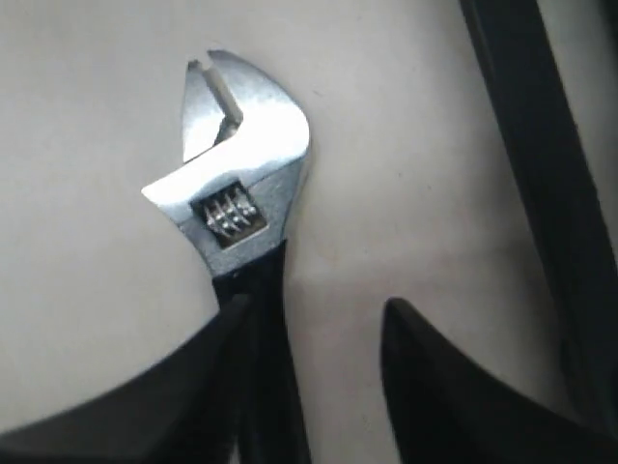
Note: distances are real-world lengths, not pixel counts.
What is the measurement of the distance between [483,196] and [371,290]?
0.043 metres

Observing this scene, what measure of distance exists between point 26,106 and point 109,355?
0.268 ft

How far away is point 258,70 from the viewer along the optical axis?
13.7 centimetres

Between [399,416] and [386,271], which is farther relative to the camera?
[386,271]

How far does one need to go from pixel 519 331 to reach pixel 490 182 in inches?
1.76

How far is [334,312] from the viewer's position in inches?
5.74

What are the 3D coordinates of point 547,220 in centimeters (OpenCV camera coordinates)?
(5.8, 0.2, 11.6)

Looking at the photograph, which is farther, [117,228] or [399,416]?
[117,228]

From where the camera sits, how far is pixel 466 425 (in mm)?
65

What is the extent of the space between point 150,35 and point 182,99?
2.1 cm

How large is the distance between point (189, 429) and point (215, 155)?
8.6cm

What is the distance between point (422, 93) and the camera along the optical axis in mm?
137

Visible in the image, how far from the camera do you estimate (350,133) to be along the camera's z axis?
0.458 ft

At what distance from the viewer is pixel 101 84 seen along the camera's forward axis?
14.7 cm

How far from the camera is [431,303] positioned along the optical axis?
0.143 m

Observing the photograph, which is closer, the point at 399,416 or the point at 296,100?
the point at 399,416

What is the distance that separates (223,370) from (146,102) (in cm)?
9.3

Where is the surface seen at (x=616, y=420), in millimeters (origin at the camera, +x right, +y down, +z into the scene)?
(76, 51, 118)

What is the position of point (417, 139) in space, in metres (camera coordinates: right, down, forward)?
(0.032, -0.021, 0.138)

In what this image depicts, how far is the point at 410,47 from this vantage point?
136 mm

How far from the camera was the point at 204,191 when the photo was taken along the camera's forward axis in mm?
136
